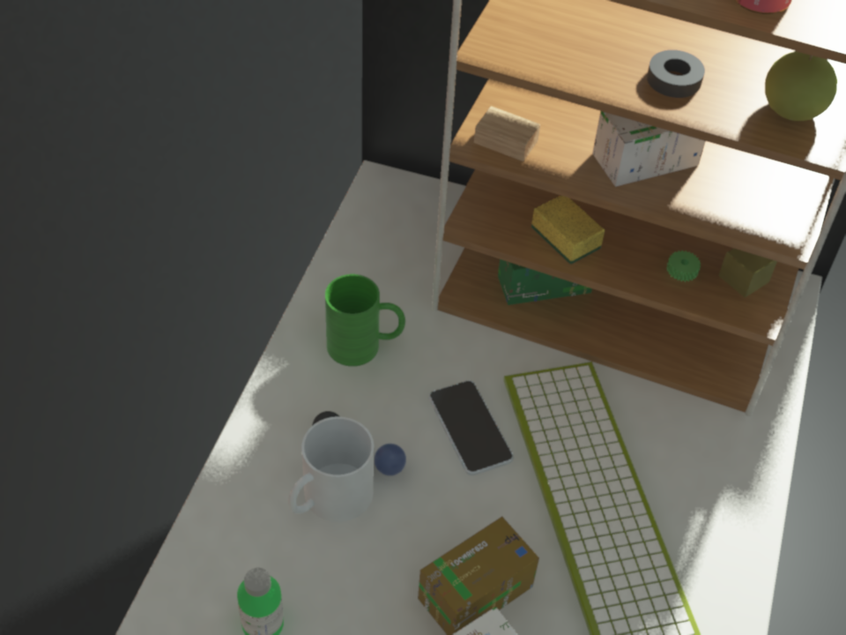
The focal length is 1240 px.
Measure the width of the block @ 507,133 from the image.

I'd put it at 0.05 m.

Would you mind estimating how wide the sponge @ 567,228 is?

Best guess: 0.06 m.

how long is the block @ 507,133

I'd put the block @ 507,133 at 0.08 m.

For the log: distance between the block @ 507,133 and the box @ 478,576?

I'd say 0.55 m.

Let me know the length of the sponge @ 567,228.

Roughly 0.10 m at its longest.

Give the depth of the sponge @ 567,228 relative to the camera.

Estimated at 1.67 m.

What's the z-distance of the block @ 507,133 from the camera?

About 1.57 m from the camera.

